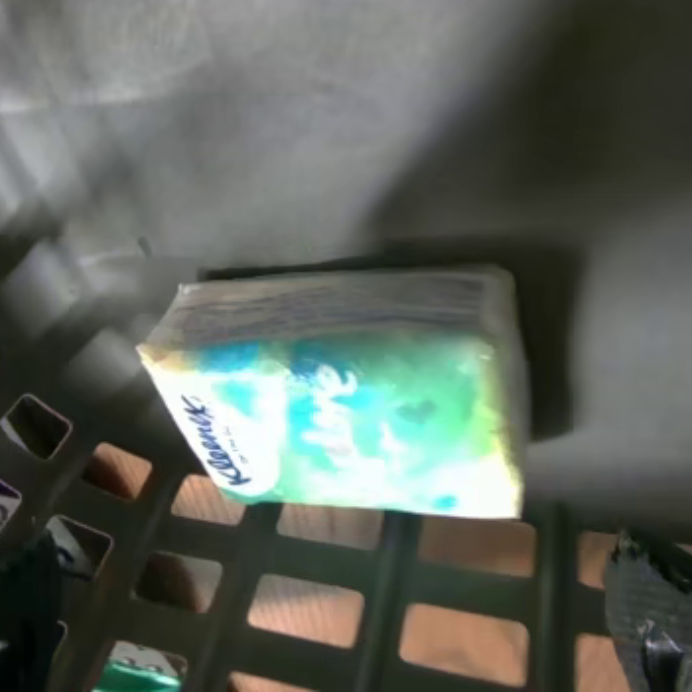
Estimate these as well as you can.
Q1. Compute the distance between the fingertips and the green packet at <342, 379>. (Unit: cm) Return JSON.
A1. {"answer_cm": 3.6}

